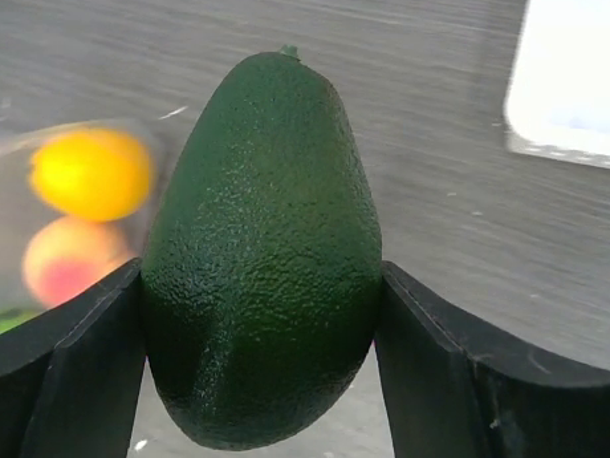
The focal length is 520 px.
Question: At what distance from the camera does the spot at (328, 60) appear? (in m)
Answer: 0.407 m

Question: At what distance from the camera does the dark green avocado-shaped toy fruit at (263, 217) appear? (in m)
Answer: 0.111 m

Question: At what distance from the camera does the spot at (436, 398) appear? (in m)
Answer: 0.094 m

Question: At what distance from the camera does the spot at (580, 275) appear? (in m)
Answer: 0.347 m

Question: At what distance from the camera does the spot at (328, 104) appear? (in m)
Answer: 0.129 m

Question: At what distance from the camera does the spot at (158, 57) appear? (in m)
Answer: 0.446 m

